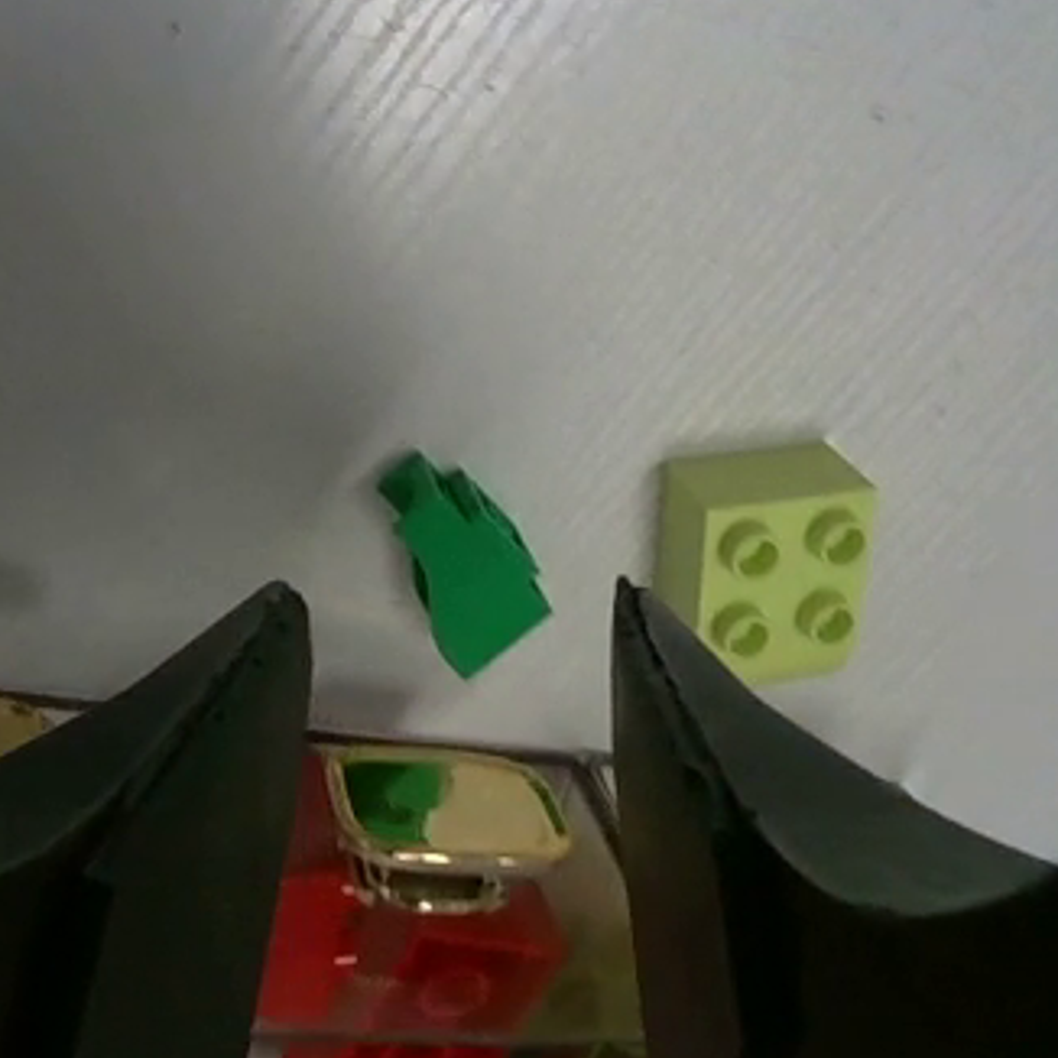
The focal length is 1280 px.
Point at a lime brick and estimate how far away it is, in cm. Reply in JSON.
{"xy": [764, 527], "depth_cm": 21.1}
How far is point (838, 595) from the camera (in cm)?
22.1
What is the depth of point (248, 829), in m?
0.122
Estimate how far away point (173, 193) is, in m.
0.181
